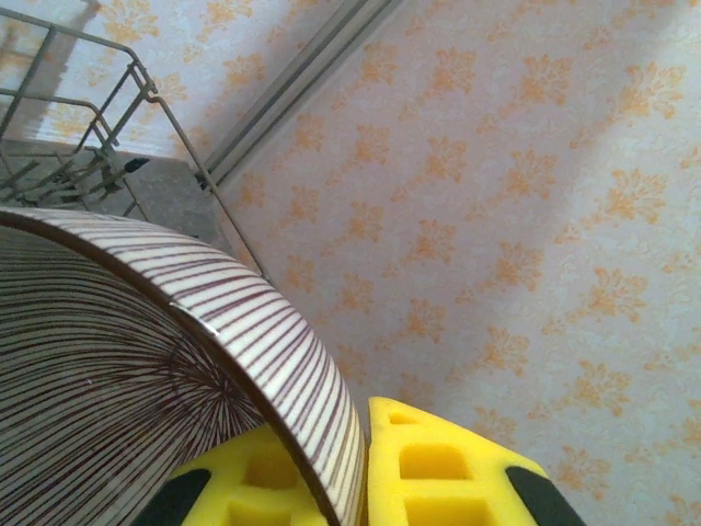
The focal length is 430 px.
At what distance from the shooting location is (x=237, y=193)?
638mm

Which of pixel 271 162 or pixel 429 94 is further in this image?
pixel 271 162

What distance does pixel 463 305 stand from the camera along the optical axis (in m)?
0.483

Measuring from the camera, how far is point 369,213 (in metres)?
0.532

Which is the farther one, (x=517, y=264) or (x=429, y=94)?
(x=429, y=94)

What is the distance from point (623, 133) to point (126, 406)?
448 millimetres

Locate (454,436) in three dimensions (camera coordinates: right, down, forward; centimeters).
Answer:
(1.7, 3.0, 7.2)

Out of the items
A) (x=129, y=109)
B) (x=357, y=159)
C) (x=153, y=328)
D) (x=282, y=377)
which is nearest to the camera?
(x=282, y=377)

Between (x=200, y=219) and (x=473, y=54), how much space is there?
0.380 meters

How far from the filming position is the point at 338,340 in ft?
1.866

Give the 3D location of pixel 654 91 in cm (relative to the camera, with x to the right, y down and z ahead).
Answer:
(27.0, -15.1, 38.2)

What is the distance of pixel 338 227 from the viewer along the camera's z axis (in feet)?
1.823

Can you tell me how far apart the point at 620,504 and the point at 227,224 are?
1.889 feet

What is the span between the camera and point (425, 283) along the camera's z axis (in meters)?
0.503

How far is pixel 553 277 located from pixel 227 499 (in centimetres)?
43.7

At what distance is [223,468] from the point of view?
64mm

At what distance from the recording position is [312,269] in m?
0.580

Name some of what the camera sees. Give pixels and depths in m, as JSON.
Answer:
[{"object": "striped bowl", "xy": [144, 363], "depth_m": 0.114}]
